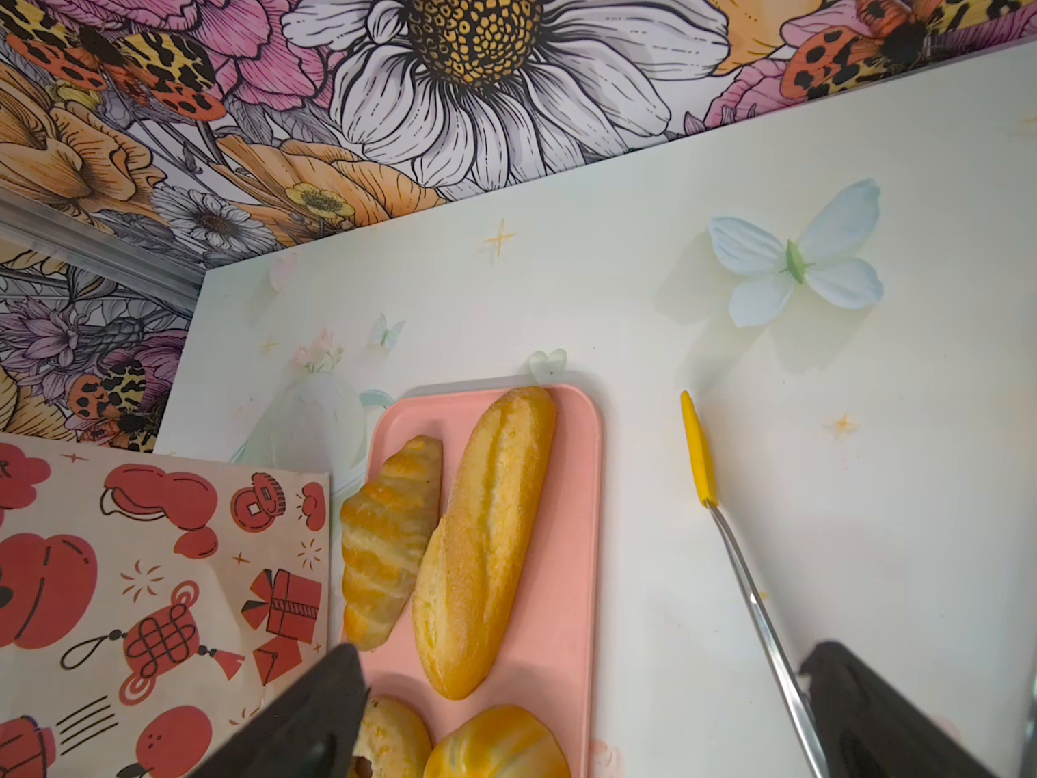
- Does the long loaf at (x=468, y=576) measure over 0.14 m across?
- nope
- How far should the long loaf at (x=468, y=576) move left/right, up/down and forward/back, in the camera's frame, to reach where the pink tray at (x=541, y=676) is?
- right: 0.046 m, down: 0.063 m, forward: 0.005 m
